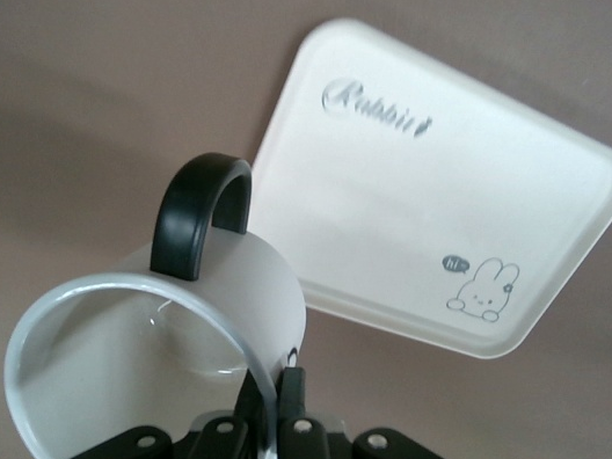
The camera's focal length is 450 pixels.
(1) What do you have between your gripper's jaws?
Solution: The rim of a white mug with a black handle is between your gripper's jaws.
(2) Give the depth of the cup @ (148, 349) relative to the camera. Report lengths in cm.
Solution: Somewhere near 20.3 cm.
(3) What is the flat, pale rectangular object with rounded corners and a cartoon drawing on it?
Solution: It is a white tray decorated with a cartoon rabbit.
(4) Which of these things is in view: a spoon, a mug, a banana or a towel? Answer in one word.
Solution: Mug
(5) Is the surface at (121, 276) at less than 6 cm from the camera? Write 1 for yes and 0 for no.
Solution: 0
